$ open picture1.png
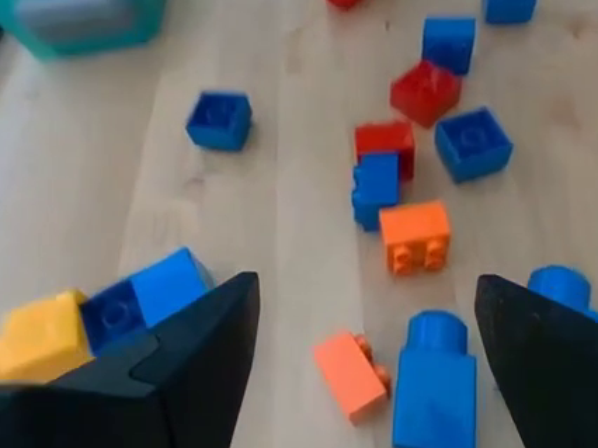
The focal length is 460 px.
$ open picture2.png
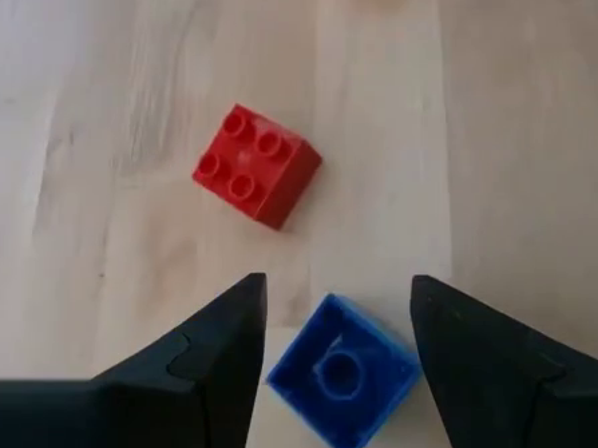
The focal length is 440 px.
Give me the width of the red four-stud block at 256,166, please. 0.036 meters
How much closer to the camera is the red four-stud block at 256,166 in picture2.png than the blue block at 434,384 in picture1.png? 0.040 meters
